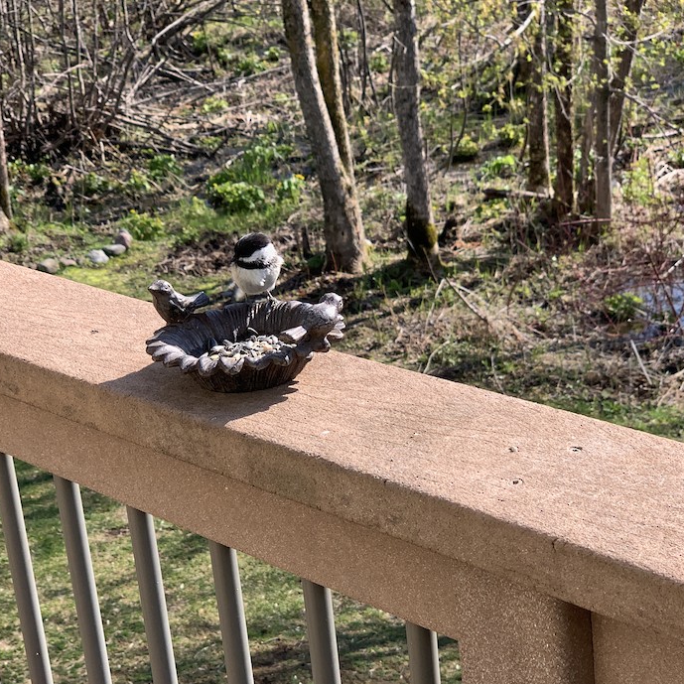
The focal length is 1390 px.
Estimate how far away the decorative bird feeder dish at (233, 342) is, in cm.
121.6
